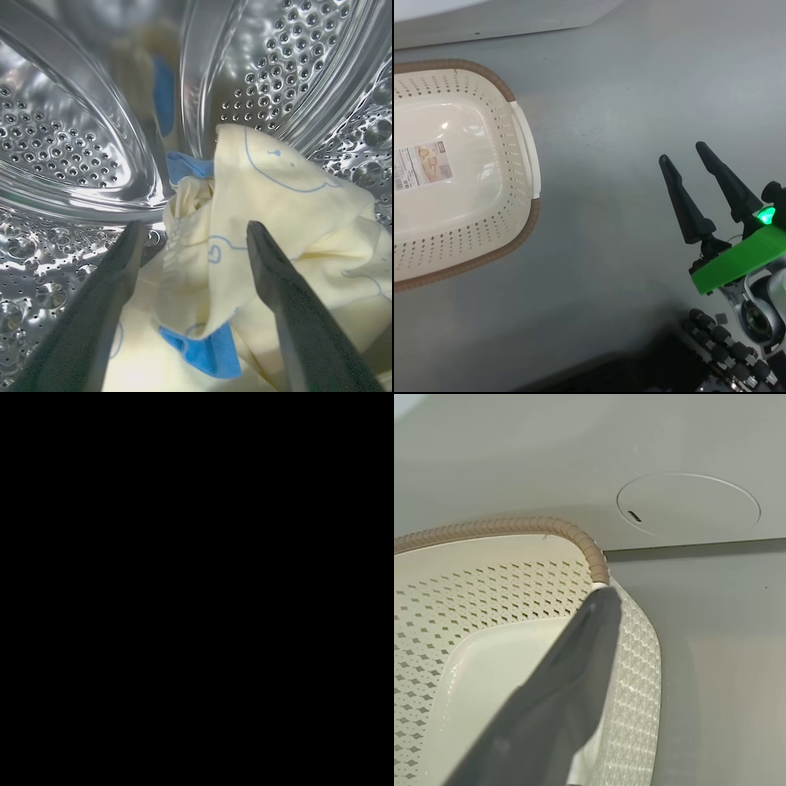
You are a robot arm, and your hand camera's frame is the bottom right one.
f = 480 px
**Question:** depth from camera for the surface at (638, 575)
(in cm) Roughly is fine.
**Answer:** 45 centimeters

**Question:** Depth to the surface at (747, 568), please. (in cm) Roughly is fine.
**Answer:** 40 centimeters

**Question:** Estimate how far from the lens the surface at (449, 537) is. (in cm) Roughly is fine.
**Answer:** 40 centimeters

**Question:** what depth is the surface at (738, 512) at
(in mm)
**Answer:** 337 millimeters

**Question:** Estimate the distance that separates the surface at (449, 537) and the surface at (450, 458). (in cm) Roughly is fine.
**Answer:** 7 centimeters

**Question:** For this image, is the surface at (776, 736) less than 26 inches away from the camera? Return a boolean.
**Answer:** true

